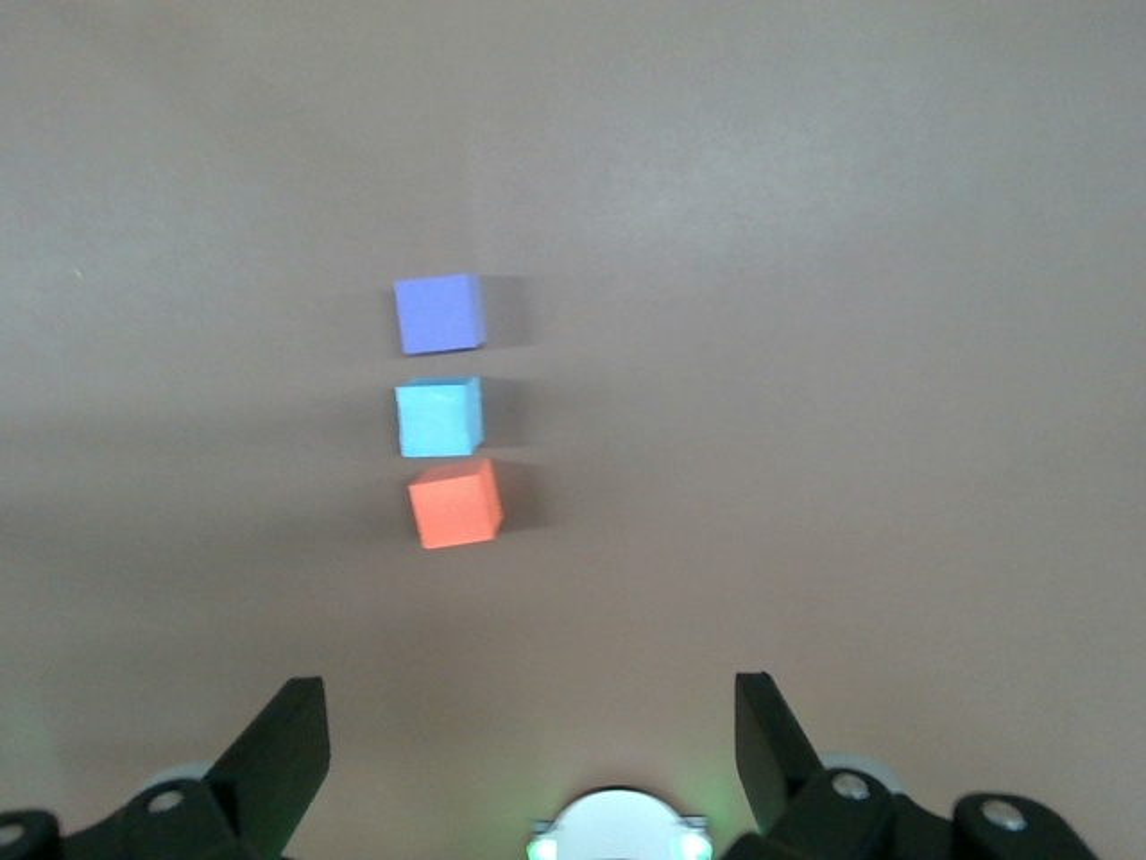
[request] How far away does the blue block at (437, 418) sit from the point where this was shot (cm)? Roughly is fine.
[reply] roughly 58cm
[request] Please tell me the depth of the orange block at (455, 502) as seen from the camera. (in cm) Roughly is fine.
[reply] roughly 61cm
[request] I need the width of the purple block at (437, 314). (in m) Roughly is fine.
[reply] roughly 0.07m
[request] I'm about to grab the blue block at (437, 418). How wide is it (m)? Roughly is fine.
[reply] roughly 0.07m
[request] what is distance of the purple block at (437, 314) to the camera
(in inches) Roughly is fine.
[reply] roughly 22in
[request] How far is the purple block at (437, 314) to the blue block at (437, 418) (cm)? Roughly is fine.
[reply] roughly 9cm
